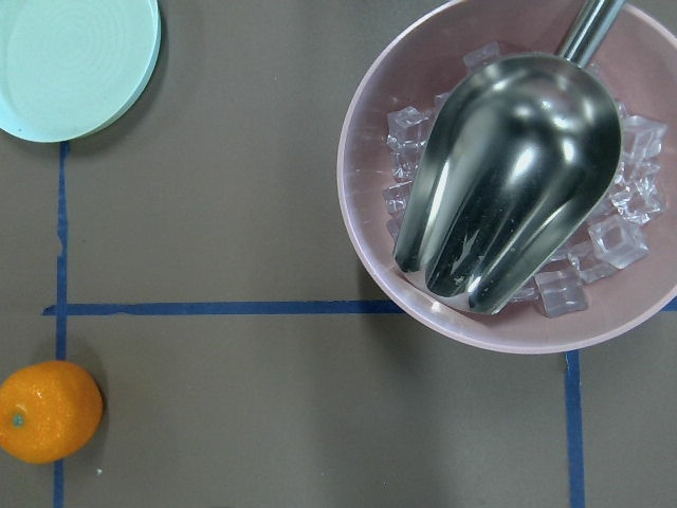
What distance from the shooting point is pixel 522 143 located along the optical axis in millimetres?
266

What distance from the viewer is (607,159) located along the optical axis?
0.251 m

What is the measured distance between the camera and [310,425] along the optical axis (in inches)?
14.50

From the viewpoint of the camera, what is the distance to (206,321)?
0.388m

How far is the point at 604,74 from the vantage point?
298 mm

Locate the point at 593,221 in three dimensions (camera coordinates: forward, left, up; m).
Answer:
(0.297, -0.154, 0.019)

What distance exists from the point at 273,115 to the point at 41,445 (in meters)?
0.297

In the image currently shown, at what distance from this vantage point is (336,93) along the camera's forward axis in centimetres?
37.9

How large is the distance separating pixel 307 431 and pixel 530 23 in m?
0.315

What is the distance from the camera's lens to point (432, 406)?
0.353m

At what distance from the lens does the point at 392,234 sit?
305 mm

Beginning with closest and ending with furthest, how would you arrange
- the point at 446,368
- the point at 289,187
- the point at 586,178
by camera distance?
1. the point at 586,178
2. the point at 446,368
3. the point at 289,187

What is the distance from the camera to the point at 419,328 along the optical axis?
1.175 feet

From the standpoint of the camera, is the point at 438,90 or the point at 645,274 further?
the point at 438,90

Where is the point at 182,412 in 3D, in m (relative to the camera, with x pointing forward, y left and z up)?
(0.387, 0.125, -0.126)

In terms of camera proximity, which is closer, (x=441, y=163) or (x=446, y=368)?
(x=441, y=163)

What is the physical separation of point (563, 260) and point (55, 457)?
383 mm

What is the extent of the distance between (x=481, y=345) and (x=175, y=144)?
0.288m

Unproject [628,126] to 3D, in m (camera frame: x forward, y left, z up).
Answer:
(0.293, -0.173, 0.076)

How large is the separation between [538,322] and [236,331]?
8.68 inches

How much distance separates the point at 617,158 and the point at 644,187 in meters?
0.059

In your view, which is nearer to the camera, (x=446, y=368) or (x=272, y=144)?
(x=446, y=368)

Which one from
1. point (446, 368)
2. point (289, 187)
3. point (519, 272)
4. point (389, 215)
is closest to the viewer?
point (519, 272)
